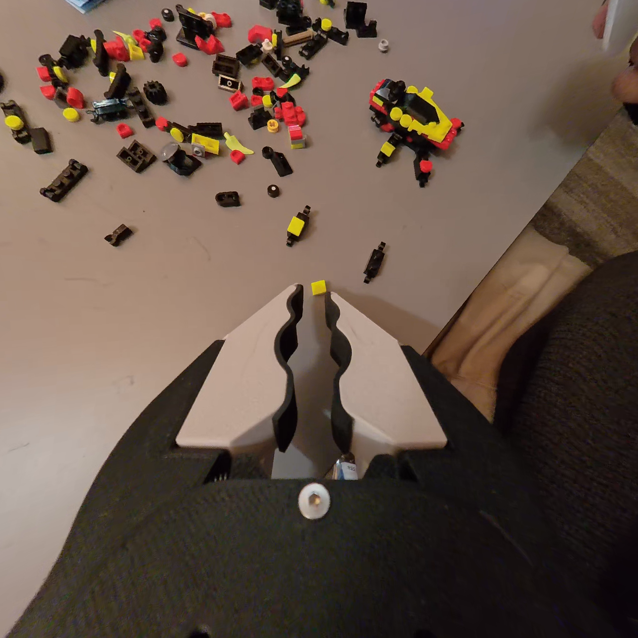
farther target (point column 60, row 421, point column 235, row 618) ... Point column 60, row 421.
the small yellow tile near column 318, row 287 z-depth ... 16.7 cm.
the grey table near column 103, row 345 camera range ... 14.9 cm.
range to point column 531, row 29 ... 24.4 cm.
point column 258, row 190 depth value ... 18.0 cm.
